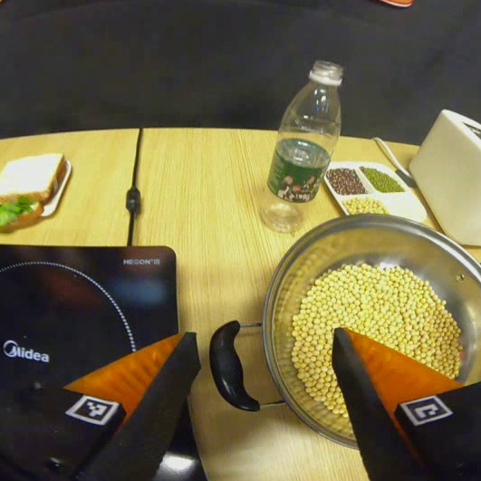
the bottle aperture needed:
5.5cm
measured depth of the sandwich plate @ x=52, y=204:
31.6cm
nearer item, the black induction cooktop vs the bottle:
The black induction cooktop
